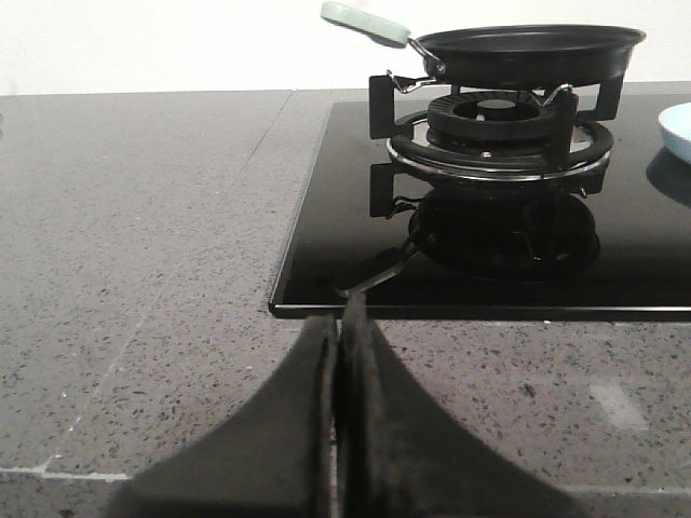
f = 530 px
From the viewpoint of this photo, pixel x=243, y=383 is 8.2 in away.
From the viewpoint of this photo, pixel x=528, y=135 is 15.2 in away.
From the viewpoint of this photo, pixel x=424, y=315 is 9.7 in away.
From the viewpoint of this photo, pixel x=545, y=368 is 8.3 in away.
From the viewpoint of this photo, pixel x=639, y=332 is 9.0 in away.
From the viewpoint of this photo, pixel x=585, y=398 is 7.7 in away.
